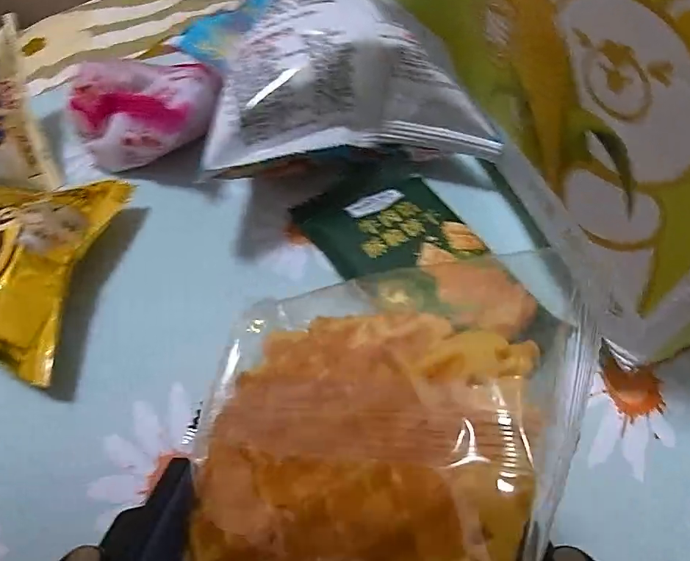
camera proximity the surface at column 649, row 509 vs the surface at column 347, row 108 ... the surface at column 649, row 509
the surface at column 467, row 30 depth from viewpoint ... 0.15 m
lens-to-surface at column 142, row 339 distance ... 0.14 m
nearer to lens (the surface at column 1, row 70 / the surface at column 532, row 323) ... the surface at column 532, row 323
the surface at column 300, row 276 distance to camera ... 0.15 m
